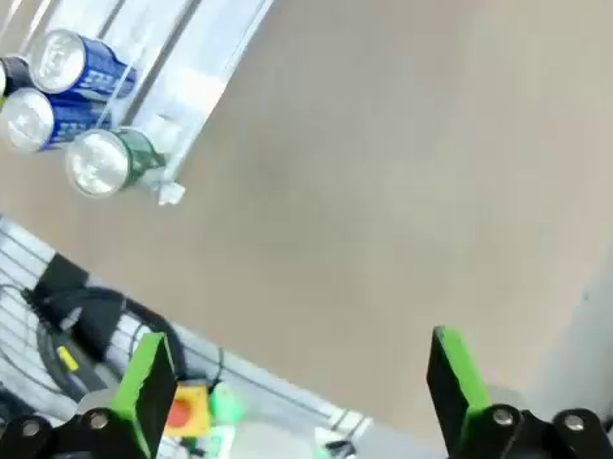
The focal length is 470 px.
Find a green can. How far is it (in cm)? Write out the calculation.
Position in the image: (106, 160)
Edges: (114, 130), (117, 192)
Size in pixels = √((117 − 114)² + (192 − 130)²) = 62 px
Actual size ≈ 4.6 cm
Distance from the camera = focal length × actual size ÷ size in pixels = 470 × 4.6 ÷ 62 = 34.9 cm
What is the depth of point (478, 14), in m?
0.47
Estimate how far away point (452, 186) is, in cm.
48.8
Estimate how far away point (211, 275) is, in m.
0.49
